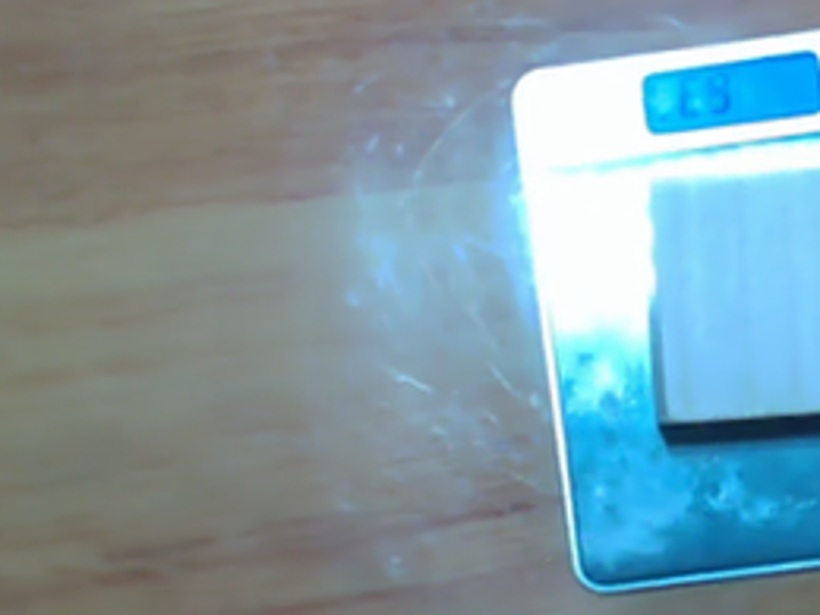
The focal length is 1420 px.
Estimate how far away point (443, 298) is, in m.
0.356
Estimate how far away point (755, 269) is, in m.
0.287
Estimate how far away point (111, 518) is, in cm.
35.8
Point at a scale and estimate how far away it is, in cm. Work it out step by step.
Location: (808, 474)
Edge pixels: (728, 47), (793, 569)
Apparent size = √((793 − 728)² + (569 − 47)²) = 526 px
Actual size ≈ 12.6 cm
Depth = focal length × actual size ÷ apparent size = 1420 × 12.6 ÷ 526 = 34.0 cm
